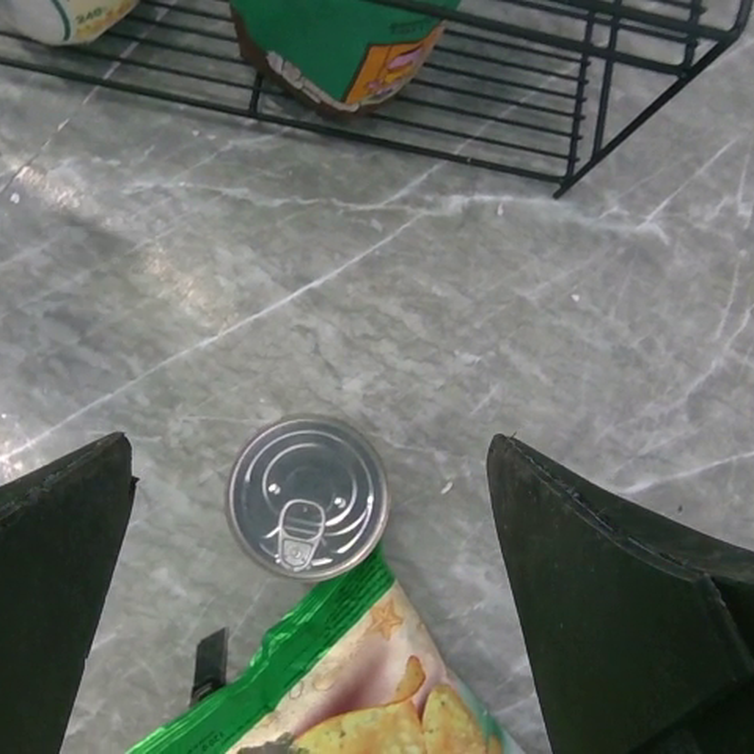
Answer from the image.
How far do the fingertips need to slide left or right to match up with the green snack bag at pixel (344, 55)? No need to be exact.
Around 1 centimetre to the right.
What distance lies between the can at pixel (307, 483) and the tips of the gripper? No need to be exact.
13 centimetres from the fingertips.
Along the gripper's forward direction, how far do the fingertips have left to the green snack bag at pixel (344, 55)? No need to be exact.
Roughly 26 centimetres ahead of the tips.
